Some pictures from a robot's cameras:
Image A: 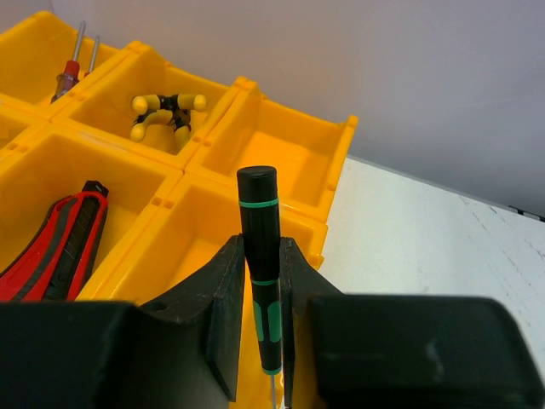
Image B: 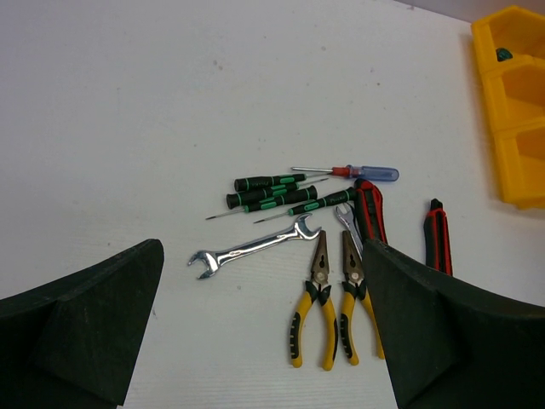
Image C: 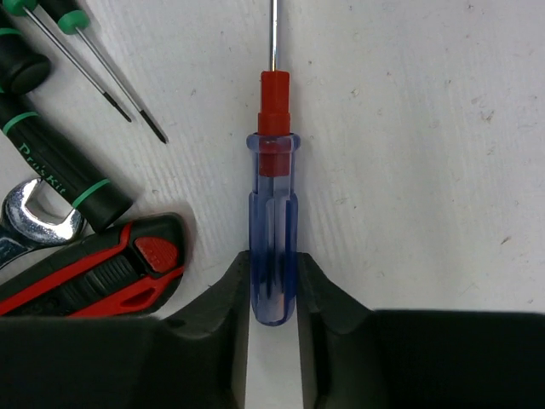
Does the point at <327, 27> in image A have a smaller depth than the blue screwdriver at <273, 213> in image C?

No

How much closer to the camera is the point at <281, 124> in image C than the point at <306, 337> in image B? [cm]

26.7 cm

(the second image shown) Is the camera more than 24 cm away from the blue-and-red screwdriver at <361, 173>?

Yes

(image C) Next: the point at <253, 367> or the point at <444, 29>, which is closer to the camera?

The point at <444, 29>

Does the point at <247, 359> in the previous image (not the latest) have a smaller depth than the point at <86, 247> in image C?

No

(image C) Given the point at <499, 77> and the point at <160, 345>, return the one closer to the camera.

The point at <160, 345>

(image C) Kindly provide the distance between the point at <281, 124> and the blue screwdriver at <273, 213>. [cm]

About 3.5 cm

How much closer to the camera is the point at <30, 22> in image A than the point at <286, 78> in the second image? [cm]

15.8 cm

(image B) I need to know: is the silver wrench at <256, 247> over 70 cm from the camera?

No

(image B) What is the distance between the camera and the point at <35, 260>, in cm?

About 34.2 cm

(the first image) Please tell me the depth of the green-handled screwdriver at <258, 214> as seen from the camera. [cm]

About 13.2 cm

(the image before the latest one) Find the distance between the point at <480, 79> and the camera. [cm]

About 61.6 cm

